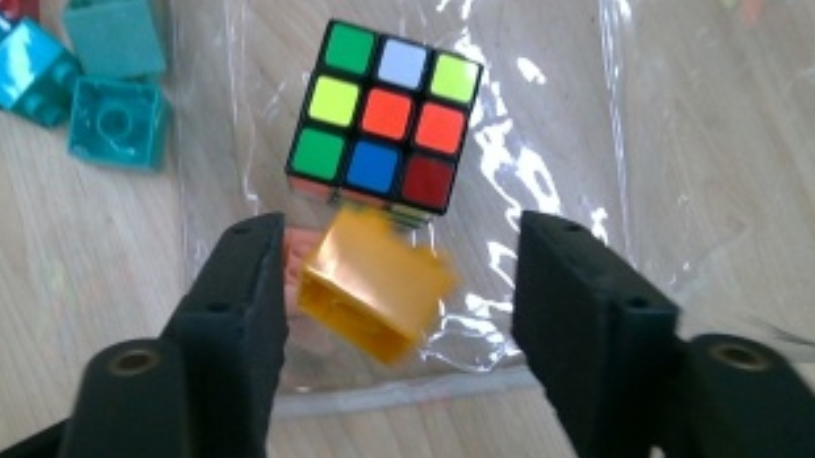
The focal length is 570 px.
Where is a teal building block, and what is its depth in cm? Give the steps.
Pixel: (119, 109)
Edge pixels: (71, 118), (165, 128)
Span in the image = sqrt((165 - 71)^2 + (128 - 118)^2) = 95 px
Real span: about 3.5 cm
Distance = focal length * real span / span in the image = 570 * 3.5 / 95 = 21.0 cm
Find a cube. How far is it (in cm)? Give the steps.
Pixel: (377, 151)
Edge pixels: (361, 202), (408, 40)
Span in the image = sqrt((408 - 361)^2 + (202 - 40)^2) = 169 px
Real span: about 5.9 cm
Distance = focal length * real span / span in the image = 570 * 5.9 / 169 = 19.9 cm
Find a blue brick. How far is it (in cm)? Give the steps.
Pixel: (24, 77)
Edge pixels: (5, 108), (65, 49)
Span in the image = sqrt((65 - 5)^2 + (108 - 49)^2) = 84 px
Real span: about 3.0 cm
Distance = focal length * real span / span in the image = 570 * 3.0 / 84 = 20.4 cm
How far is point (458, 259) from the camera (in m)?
0.252
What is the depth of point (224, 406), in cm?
7.3
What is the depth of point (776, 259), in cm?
27.1
